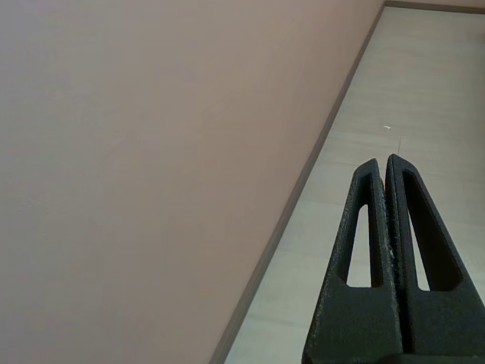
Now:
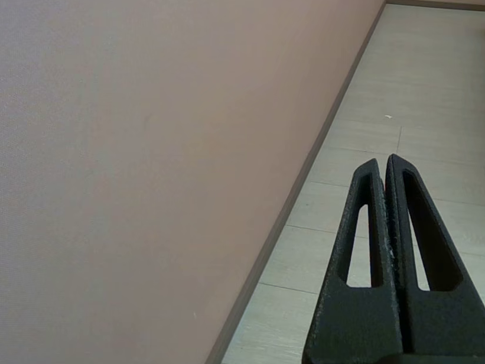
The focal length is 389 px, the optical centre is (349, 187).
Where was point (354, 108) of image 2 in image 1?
[352, 118]
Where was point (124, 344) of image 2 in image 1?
out of view
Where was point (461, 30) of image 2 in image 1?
[462, 34]
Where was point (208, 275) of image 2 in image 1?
[187, 317]
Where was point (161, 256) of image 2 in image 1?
[126, 309]
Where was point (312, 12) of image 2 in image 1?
[306, 20]
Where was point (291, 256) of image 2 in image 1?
[282, 283]
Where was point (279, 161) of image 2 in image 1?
[270, 181]
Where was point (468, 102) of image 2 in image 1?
[470, 112]
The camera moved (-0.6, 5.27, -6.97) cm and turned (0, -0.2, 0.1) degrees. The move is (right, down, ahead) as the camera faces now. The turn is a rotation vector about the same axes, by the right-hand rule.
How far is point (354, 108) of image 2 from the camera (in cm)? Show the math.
Same point in image 1: (352, 118)
Lens distortion: small
Without the rotation = (352, 118) rotated by (0, 0.2, -0.1) degrees = (353, 118)
Disparity in y = 118 - 108 = 10 px
Pixels from centre = 118 - 187 = -69 px
Depth = (focal length * move down - pixels from centre * move ahead) / disparity = (389 * 5.27 - (-69) * (-6.97)) / 10 = (2050.03 - 480.93) / 10 = 1569.1 / 10 = 156.9 cm
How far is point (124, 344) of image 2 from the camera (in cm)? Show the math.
Same point in image 1: out of view, so can't triangulate
Estimated depth ~ 48.2 cm
